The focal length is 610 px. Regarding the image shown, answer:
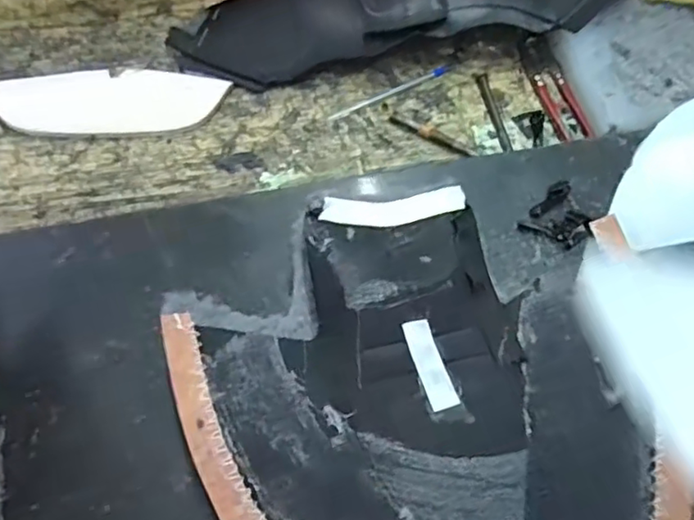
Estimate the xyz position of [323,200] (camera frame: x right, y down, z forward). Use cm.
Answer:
(-1.2, -3.0, 29.9)

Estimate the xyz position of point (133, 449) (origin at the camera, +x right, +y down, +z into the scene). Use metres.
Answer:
(-0.101, 0.090, 0.292)

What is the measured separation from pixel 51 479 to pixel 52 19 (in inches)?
14.18

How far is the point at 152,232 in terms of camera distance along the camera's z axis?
0.35 meters

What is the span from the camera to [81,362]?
0.31 meters

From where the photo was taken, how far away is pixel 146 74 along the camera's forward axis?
1.465ft

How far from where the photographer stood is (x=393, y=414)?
0.28 meters

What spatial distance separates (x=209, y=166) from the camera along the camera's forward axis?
40.9 cm

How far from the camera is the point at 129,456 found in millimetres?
290

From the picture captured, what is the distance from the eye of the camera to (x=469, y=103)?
1.415ft

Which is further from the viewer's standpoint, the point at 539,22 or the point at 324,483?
the point at 539,22

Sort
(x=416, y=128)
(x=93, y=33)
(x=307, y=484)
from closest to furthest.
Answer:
(x=307, y=484)
(x=416, y=128)
(x=93, y=33)

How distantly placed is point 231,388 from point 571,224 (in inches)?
8.08

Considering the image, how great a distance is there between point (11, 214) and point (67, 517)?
0.21 meters

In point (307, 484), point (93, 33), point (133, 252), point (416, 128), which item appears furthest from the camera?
point (93, 33)

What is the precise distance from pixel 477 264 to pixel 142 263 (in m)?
0.18

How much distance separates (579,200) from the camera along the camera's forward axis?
354 mm

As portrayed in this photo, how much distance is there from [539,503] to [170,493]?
0.538 ft

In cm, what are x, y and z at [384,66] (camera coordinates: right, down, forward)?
(2.8, -14.5, 44.8)

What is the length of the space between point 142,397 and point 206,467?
56mm

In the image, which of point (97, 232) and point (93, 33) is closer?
point (97, 232)

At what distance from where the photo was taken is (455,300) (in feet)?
1.01

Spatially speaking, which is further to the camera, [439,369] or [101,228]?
[101,228]
